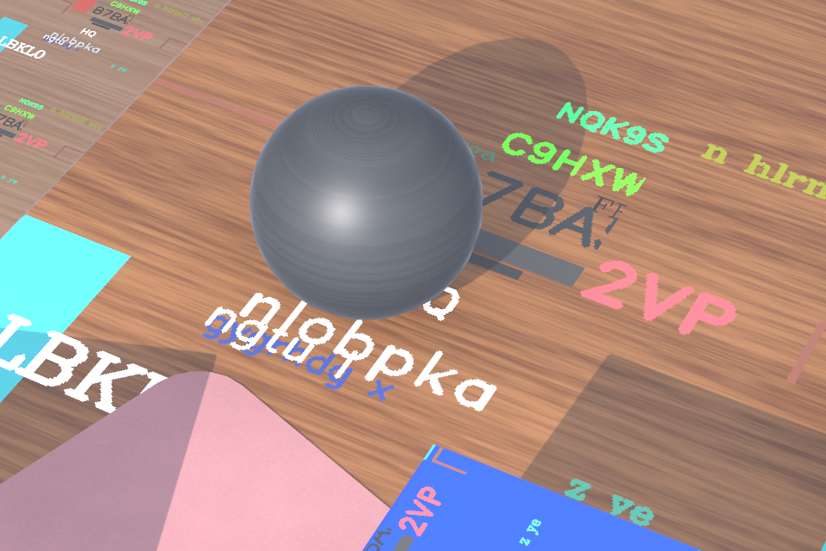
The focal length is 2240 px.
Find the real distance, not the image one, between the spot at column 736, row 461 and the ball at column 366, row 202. 0.106 meters
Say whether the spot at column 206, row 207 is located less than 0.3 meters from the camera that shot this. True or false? false
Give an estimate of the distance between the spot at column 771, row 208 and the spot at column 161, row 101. 0.168 meters
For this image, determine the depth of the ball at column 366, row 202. 0.515 meters
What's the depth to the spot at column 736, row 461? 0.524 meters
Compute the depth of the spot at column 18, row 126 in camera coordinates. 1.904 meters
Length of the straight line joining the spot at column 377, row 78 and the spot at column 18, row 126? 1.325 meters
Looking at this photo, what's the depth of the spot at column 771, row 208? 0.586 meters
